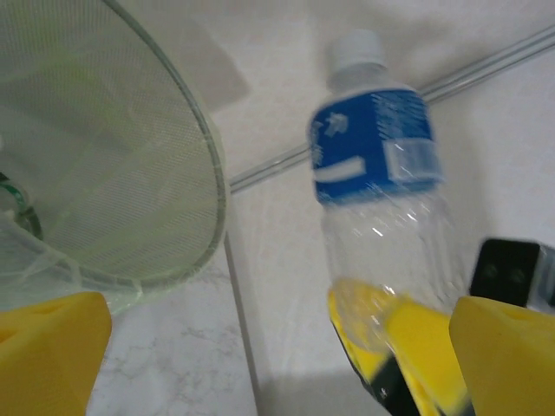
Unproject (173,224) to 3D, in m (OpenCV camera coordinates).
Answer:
(-0.105, 0.018, 0.347)

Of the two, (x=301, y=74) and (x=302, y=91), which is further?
(x=302, y=91)

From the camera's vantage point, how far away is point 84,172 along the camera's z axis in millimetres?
403

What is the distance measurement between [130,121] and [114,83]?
0.04m

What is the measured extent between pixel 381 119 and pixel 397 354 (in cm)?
9.9

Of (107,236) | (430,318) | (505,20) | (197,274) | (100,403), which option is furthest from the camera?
(505,20)

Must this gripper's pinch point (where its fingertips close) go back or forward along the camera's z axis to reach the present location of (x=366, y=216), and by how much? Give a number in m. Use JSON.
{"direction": "forward", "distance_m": 0.060}

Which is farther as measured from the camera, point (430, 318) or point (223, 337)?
point (223, 337)

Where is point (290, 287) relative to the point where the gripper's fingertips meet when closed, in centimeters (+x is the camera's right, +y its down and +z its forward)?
(3.2, 16.7, 73.3)

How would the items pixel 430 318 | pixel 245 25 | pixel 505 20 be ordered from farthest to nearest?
pixel 505 20 → pixel 245 25 → pixel 430 318

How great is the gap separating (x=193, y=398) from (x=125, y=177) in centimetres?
41.8

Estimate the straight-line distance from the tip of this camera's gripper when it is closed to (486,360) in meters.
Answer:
0.05

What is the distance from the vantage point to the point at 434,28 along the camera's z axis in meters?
0.59

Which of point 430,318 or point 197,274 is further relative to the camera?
point 197,274

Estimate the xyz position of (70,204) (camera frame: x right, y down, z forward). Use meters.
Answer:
(-0.255, -0.003, 0.417)

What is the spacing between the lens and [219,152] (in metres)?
0.37

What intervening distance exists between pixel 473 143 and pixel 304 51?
1.365ft

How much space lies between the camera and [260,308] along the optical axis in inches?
33.46

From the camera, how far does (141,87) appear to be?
1.165ft

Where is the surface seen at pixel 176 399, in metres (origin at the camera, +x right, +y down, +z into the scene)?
(-0.164, 0.316, 0.551)

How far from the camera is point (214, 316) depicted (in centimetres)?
72.4

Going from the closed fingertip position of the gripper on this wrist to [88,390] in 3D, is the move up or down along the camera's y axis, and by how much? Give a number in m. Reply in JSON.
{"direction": "down", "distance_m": 0.018}

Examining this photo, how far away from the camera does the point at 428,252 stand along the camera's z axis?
150 millimetres

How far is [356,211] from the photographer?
0.16m

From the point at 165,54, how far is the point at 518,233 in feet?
2.23

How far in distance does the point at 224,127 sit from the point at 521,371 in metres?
0.70

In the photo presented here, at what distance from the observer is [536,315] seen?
3.09 inches
